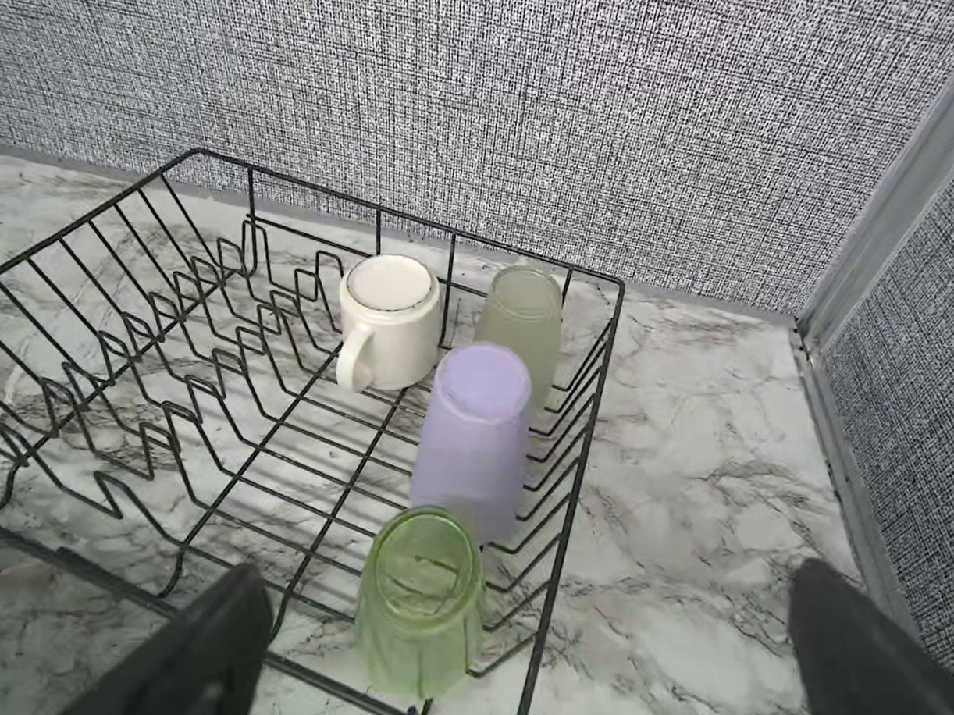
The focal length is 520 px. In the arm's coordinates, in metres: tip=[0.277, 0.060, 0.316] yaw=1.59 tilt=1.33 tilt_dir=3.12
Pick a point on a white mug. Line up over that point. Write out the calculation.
White mug: at (389, 288)
Where the gripper would land: below the image
Offset right in the image ≈ -0.081 m
Offset up in the image ≈ 0.298 m
Image right, in the arm's axes = (cos(yaw), sin(yaw)) = (cos(1.59), sin(1.59)) = (-0.019, 1.000)
Image up, in the arm's axes = (-sin(yaw), cos(yaw)) = (-1.000, -0.019)
Move = offset right * image right + offset up * image up = -0.081 * (-0.019, 1.000) + 0.298 * (-1.000, -0.019) = (-0.296, -0.087) m
New position = tip + move = (0.277, 0.060) + (-0.296, -0.087) = (-0.019, -0.027) m
Length of the move = sqrt((-0.296)^2 + (-0.087)^2) = 0.309 m
Lined up already (within 0.02 m)? 0.309 >= 0.02, so no
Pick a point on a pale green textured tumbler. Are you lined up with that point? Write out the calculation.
Pale green textured tumbler: at (519, 324)
Where the gripper would land: below the image
Offset right in the image ≈ 0.025 m
Offset up in the image ≈ 0.250 m
Image right, in the arm's axes = (cos(yaw), sin(yaw)) = (cos(1.59), sin(1.59)) = (-0.019, 1.000)
Image up, in the arm's axes = (-sin(yaw), cos(yaw)) = (-1.000, -0.019)
Move = offset right * image right + offset up * image up = 0.025 * (-0.019, 1.000) + 0.250 * (-1.000, -0.019) = (-0.250, 0.020) m
New position = tip + move = (0.277, 0.060) + (-0.250, 0.020) = (0.027, 0.080) m
Length of the move = sqrt((-0.250)^2 + 0.020^2) = 0.251 m
Lined up (within 0.02 m)? 0.251 >= 0.02, so no
